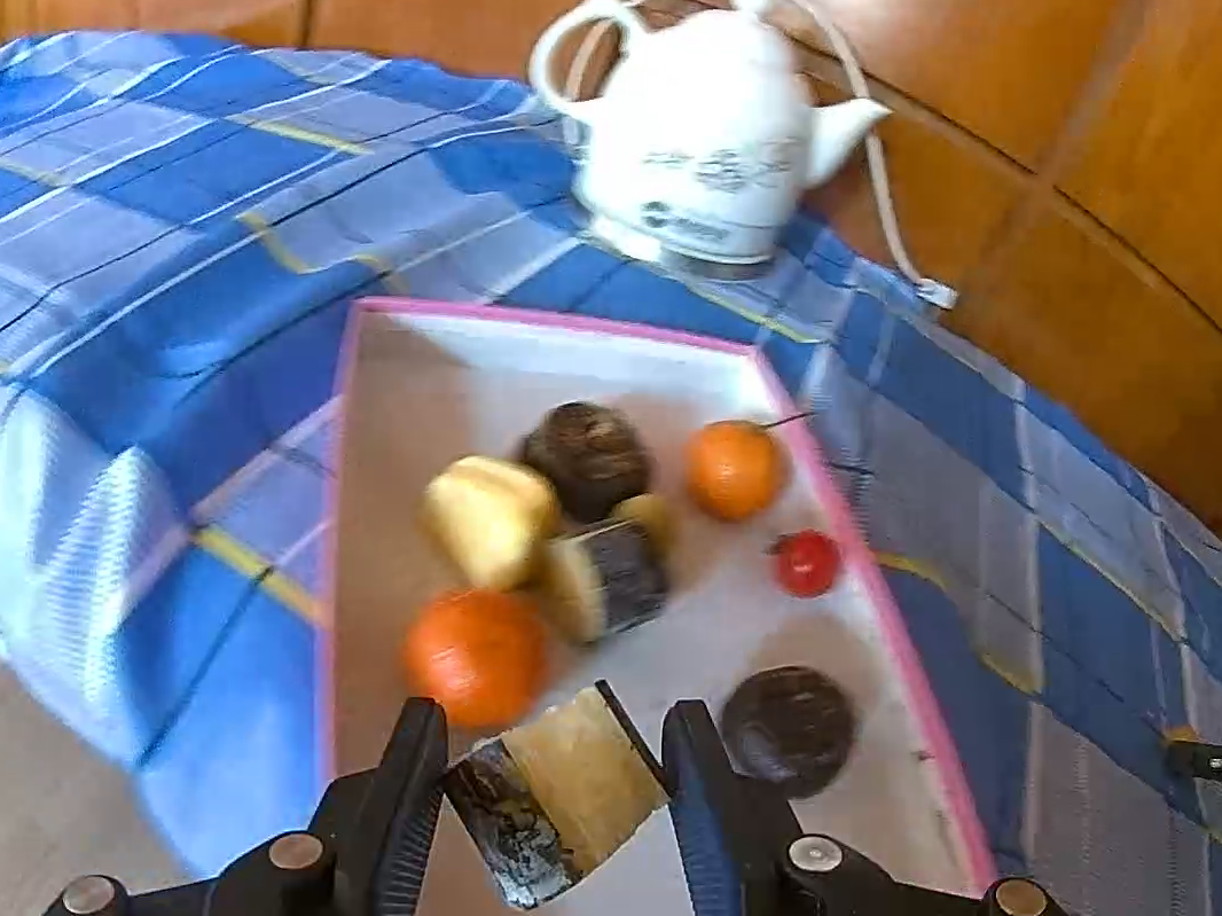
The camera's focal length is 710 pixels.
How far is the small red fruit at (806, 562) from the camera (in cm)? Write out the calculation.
Physical size ≈ 2.6 cm
Endpoints: (802, 530), (812, 598)
Apparent size = √((812 − 802)² + (598 − 530)²) = 69 px
Depth = focal length × physical size ÷ apparent size = 710 × 2.6 ÷ 69 = 26.8 cm
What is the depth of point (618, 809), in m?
0.102
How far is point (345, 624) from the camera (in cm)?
20.9
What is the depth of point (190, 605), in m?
0.206
